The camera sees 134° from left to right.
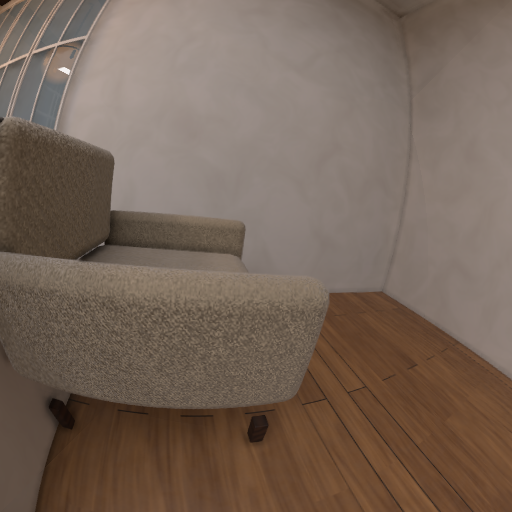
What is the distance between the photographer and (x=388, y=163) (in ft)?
6.278

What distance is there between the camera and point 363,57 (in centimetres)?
148.6

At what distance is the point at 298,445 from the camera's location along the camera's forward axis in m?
0.594

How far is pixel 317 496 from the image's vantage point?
375mm

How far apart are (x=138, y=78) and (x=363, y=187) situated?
2.253 metres

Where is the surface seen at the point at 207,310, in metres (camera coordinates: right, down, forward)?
(-0.072, 0.081, 0.314)

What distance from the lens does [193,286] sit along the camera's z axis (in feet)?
1.031

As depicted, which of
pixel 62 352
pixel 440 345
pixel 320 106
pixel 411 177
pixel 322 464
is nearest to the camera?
pixel 62 352

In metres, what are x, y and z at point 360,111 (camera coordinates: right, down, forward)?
(1.036, -1.432, 1.676)

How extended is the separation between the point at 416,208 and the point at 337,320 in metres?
1.556

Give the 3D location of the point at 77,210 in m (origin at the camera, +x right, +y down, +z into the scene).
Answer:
(-0.616, -0.157, 0.571)

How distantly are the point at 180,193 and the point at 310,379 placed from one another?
1.500 metres

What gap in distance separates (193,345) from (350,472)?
77.5cm

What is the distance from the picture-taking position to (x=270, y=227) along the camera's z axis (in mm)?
1801

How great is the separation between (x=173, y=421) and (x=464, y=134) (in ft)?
9.871

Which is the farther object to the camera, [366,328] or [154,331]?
[366,328]

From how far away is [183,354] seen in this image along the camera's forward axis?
0.327 metres

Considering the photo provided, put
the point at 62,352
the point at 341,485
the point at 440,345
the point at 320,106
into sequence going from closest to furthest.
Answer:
the point at 62,352 < the point at 341,485 < the point at 440,345 < the point at 320,106

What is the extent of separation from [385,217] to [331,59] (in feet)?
5.799

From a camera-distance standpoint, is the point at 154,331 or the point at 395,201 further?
the point at 395,201

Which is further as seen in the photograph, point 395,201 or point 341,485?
point 395,201

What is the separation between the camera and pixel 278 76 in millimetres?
1423

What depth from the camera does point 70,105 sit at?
104.4 centimetres
